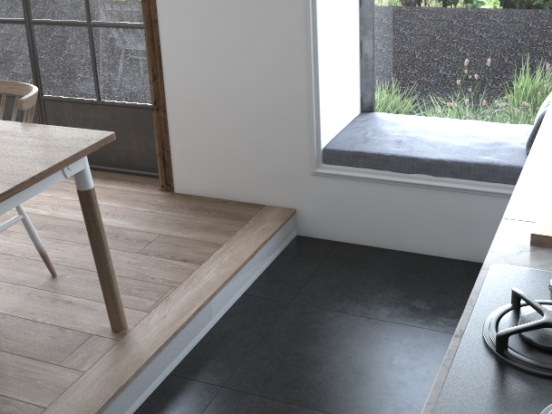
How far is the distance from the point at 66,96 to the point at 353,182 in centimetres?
175

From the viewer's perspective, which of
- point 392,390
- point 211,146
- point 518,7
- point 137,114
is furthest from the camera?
point 137,114

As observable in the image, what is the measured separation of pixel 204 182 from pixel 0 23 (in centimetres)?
152

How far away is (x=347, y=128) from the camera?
3.95 m

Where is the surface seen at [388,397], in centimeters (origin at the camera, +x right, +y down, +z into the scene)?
(38, 64, 278)

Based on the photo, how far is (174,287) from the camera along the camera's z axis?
10.7ft

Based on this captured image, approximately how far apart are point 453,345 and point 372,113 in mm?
2763

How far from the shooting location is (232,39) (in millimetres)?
3671

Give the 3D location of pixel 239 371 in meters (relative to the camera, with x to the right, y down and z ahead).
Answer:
(-0.13, 0.59, 2.95)

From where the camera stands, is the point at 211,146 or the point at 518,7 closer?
the point at 518,7

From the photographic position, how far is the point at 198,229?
3734mm

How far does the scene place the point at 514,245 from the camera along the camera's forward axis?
181 cm

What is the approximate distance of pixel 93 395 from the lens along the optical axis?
8.64 feet

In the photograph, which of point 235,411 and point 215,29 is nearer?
point 235,411

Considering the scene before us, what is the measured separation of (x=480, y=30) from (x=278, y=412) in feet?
6.85

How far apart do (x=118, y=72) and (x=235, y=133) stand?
2.62 feet

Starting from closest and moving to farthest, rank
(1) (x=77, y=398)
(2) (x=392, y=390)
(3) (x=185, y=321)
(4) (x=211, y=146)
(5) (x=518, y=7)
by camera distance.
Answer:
(1) (x=77, y=398) < (2) (x=392, y=390) < (3) (x=185, y=321) < (5) (x=518, y=7) < (4) (x=211, y=146)

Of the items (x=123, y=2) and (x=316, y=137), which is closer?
(x=316, y=137)

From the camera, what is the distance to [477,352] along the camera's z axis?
144cm

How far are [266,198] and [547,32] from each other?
1.53 m

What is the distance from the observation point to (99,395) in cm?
263

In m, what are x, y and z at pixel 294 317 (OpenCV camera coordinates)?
(0.07, 0.44, 3.26)

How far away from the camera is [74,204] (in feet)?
13.4
